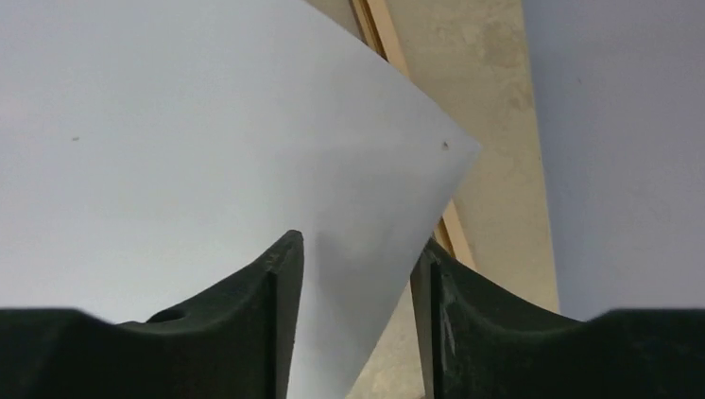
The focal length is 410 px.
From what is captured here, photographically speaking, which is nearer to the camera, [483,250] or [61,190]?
[61,190]

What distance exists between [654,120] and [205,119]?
1.090 ft

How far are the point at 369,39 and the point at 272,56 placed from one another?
0.132 meters

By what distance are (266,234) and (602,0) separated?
338 mm

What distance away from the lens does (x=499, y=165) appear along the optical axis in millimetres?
377

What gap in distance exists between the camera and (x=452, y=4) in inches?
14.05

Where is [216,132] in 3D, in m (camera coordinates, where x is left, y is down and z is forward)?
(0.074, -0.036, 0.225)

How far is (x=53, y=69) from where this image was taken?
0.777ft

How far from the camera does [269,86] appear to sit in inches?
8.57

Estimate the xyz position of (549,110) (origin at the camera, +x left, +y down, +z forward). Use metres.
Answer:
(-0.197, -0.089, 0.403)

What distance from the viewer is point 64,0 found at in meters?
0.232

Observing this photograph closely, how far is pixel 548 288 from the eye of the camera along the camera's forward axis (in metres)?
0.400

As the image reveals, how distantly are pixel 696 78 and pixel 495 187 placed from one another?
0.538 ft

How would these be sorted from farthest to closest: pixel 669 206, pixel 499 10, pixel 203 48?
pixel 499 10 → pixel 669 206 → pixel 203 48

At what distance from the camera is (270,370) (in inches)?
3.83

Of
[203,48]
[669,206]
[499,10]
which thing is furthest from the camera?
[499,10]

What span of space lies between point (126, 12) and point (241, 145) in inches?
4.03

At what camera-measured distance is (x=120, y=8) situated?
0.756 feet

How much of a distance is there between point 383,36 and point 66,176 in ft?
0.798

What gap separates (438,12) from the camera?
352 millimetres

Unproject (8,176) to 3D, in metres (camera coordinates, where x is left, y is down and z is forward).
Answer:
(0.198, -0.013, 0.236)

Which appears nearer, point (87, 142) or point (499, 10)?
point (87, 142)

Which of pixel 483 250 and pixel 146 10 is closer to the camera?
pixel 146 10
